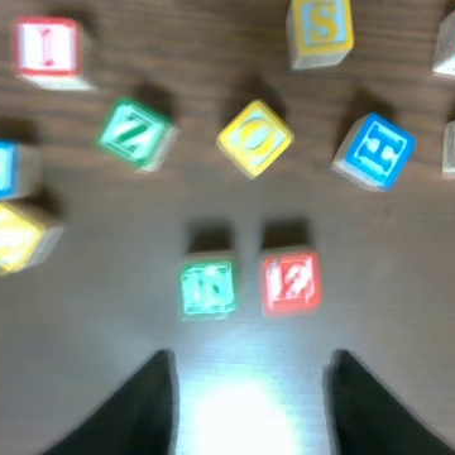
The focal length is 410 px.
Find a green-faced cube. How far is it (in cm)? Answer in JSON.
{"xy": [137, 137], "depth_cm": 21.9}
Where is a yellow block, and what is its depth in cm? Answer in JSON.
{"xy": [254, 138], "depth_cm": 22.2}
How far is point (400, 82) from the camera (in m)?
0.250
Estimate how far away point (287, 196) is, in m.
0.255
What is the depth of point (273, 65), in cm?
24.7
